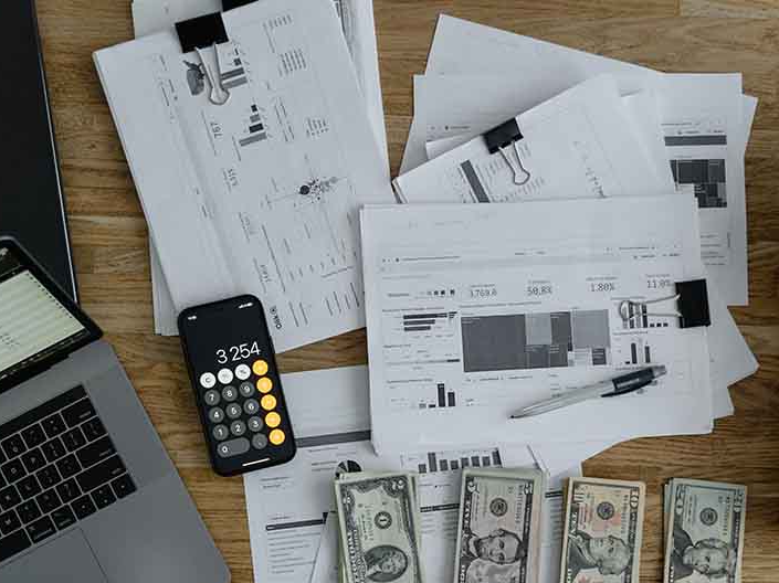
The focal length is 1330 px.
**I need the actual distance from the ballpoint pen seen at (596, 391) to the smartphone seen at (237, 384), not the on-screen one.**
About 30.1 centimetres

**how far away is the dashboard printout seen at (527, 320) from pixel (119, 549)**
About 39.0 centimetres

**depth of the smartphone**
About 111.3 centimetres

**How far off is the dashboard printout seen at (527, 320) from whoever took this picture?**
About 113.1 centimetres

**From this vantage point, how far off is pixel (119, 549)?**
About 110.0 centimetres

